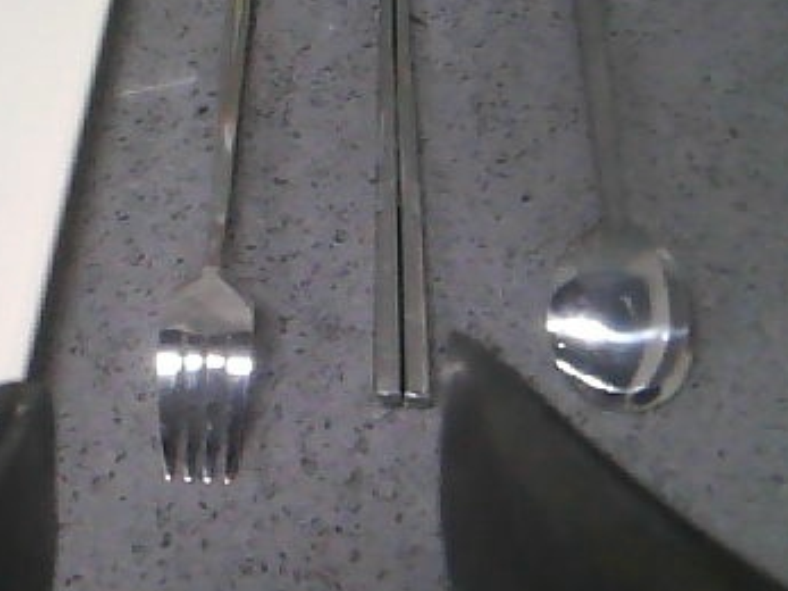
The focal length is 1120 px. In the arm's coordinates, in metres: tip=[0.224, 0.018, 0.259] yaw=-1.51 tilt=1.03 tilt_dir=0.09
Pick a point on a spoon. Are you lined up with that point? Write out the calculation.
Spoon: pixel (618, 317)
Spot straight below the gripper: below the image
Offset right in the image: about 0.087 m
Offset up in the image: about 0.101 m
Image right, in the arm's axes = (cos(yaw), sin(yaw)) = (cos(-1.51), sin(-1.51)) = (0.061, -0.998)
Image up, in the arm's axes = (-sin(yaw), cos(yaw)) = (0.998, 0.061)
Move = offset right * image right + offset up * image up = 0.087 * (0.061, -0.998) + 0.101 * (0.998, 0.061) = (0.106, -0.081) m
Goal = tip + move = (0.224, 0.018) + (0.106, -0.081) = (0.330, -0.063) m
Length of the move = sqrt(0.106^2 + (-0.081)^2) = 0.133 m
Lined up (within 0.02 m)? 0.133 >= 0.02, so no
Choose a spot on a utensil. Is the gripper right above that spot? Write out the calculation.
Utensil: pixel (403, 321)
Spot straight below the gripper: below the image
Offset right in the image: about 0.031 m
Offset up in the image: about 0.100 m
Image right, in the arm's axes = (cos(yaw), sin(yaw)) = (cos(-1.51), sin(-1.51)) = (0.061, -0.998)
Image up, in the arm's axes = (-sin(yaw), cos(yaw)) = (0.998, 0.061)
Move = offset right * image right + offset up * image up = 0.031 * (0.061, -0.998) + 0.100 * (0.998, 0.061) = (0.102, -0.025) m
Goal = tip + move = (0.224, 0.018) + (0.102, -0.025) = (0.326, -0.007) m
Length of the move = sqrt(0.102^2 + (-0.025)^2) = 0.105 m
Lined up (within 0.02 m)? 0.105 >= 0.02, so no
